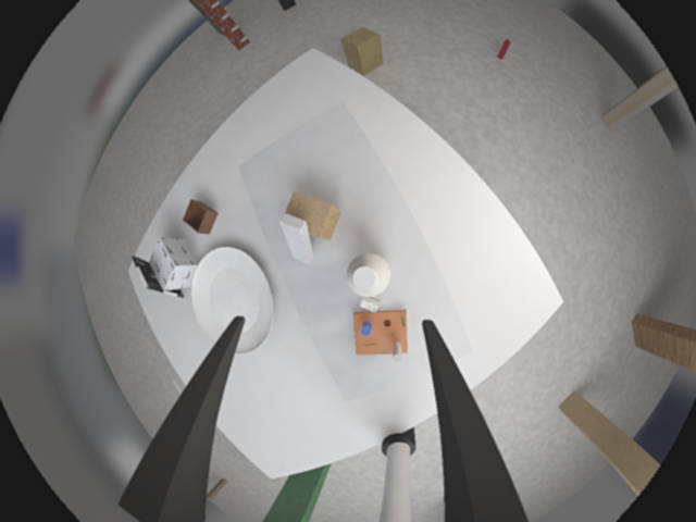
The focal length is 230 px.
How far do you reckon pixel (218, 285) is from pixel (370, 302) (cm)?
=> 41 cm.
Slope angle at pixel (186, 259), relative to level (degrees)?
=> 90 deg.
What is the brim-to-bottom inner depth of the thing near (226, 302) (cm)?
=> 2 cm.
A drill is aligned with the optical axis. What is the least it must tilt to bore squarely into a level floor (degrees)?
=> 11 deg.
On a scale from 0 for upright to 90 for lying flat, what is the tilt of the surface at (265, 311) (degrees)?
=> 67 deg.
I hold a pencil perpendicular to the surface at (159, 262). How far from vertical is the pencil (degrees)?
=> 0 deg.
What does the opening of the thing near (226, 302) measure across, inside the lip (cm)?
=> 27 cm.
